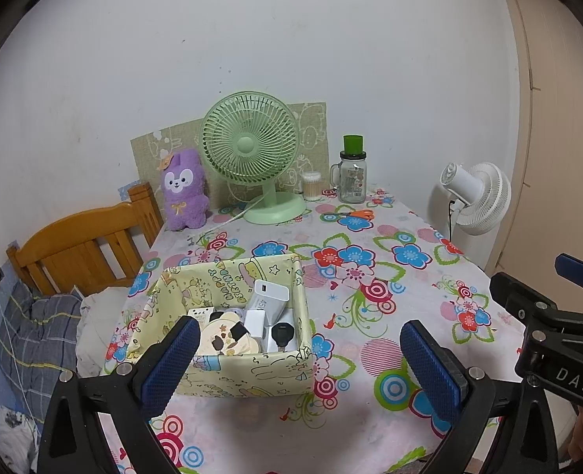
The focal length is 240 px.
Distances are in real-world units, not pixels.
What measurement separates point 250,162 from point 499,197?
77.3 cm

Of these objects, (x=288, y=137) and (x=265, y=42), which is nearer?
(x=288, y=137)

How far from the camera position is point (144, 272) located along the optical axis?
48.5 centimetres

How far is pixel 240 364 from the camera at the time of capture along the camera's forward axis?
0.188 m

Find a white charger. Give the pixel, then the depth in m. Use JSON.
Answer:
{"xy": [255, 323], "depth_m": 0.285}

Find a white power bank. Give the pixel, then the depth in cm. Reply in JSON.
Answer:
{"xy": [266, 297], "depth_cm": 29.4}

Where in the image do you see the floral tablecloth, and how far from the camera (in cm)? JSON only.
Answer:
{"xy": [374, 328], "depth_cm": 30.9}

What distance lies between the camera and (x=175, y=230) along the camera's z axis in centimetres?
64.2

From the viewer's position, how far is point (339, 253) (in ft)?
1.548

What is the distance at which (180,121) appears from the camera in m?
0.586

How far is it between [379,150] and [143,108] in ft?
2.501

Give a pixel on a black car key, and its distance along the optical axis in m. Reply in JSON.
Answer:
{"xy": [282, 334], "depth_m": 0.308}

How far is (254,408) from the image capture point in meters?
0.227

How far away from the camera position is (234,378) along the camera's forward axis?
0.202 m

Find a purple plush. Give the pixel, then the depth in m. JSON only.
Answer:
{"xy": [184, 189], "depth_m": 0.595}

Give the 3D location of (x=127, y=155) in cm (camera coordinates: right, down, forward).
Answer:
(-50.9, -25.7, 59.2)

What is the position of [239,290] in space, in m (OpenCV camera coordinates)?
(-0.074, 0.077, 0.334)

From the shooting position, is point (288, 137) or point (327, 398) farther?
point (288, 137)

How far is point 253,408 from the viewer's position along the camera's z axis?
22.7 centimetres

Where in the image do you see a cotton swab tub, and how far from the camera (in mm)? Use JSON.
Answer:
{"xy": [312, 186], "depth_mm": 686}

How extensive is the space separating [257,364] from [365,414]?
14.1 cm

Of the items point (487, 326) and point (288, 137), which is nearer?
point (487, 326)

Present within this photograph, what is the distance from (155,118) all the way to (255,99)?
359 millimetres
